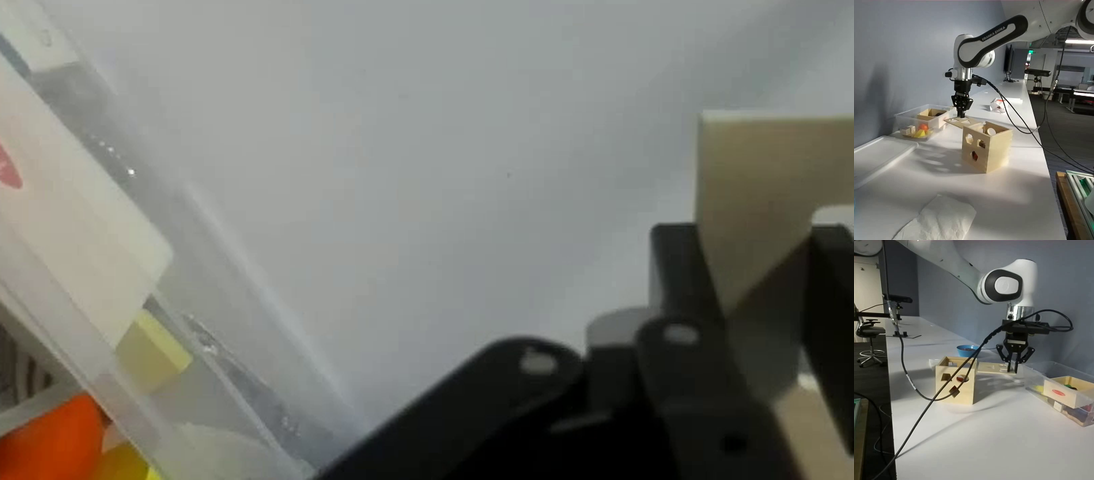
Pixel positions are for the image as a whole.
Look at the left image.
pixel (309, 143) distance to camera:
12 inches
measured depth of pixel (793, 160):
6 inches
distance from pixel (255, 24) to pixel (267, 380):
4 inches
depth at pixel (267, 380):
13 inches
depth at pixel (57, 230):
10 inches
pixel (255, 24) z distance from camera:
11 inches
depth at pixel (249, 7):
11 inches
